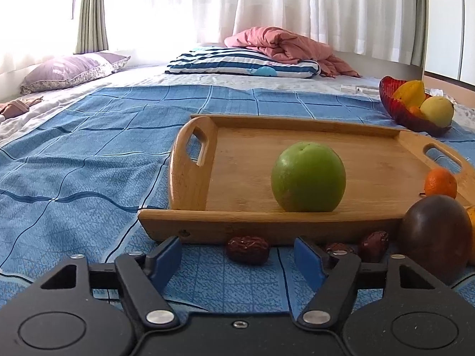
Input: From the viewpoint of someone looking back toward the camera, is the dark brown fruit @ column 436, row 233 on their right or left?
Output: left
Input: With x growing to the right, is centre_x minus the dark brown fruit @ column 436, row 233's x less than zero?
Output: yes
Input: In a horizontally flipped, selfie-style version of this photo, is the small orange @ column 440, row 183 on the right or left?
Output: left
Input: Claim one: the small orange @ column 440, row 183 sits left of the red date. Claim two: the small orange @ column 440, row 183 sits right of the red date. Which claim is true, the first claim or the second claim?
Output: the second claim
